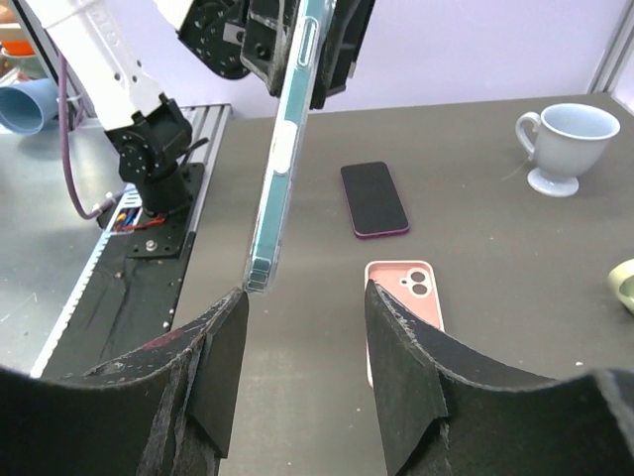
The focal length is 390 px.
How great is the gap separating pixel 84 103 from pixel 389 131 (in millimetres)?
586

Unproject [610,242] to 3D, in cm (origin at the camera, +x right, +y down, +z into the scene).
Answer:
(35.2, 0.2, 46.0)

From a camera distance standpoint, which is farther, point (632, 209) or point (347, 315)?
point (632, 209)

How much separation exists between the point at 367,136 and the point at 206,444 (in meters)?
0.622

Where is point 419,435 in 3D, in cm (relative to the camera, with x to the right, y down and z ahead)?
(2.0, 3.8, 7.5)

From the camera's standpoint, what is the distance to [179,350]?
84 mm

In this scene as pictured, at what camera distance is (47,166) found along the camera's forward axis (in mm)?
650

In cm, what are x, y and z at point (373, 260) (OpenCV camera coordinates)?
(6.8, 2.3, 46.4)

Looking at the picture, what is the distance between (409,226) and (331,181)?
0.146 m

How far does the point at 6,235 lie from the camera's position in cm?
52.8

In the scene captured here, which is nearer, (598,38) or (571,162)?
(571,162)

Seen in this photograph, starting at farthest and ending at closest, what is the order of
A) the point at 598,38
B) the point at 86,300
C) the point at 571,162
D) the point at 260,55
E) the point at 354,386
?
1. the point at 598,38
2. the point at 571,162
3. the point at 86,300
4. the point at 354,386
5. the point at 260,55

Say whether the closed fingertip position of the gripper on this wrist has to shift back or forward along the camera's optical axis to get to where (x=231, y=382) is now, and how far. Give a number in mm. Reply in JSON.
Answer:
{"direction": "back", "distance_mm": 33}

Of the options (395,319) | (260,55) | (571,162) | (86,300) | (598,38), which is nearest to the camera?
(395,319)

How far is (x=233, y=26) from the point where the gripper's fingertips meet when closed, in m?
0.167

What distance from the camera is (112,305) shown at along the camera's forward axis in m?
0.434

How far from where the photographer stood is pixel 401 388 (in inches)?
3.55

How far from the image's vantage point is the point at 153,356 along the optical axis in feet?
0.264

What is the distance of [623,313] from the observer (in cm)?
39.2

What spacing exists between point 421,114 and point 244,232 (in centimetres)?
40.3

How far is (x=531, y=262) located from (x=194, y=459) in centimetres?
45.8

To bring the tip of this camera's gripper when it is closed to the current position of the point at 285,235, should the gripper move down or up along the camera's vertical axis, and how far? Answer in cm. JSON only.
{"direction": "up", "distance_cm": 2.7}

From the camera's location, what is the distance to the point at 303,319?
1.353ft

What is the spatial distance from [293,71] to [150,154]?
0.359 metres

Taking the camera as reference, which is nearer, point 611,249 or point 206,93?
point 611,249

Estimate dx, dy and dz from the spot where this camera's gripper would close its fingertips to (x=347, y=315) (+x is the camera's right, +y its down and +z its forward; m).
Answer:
(0.036, 0.059, 0.263)

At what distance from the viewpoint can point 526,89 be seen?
2.470 feet
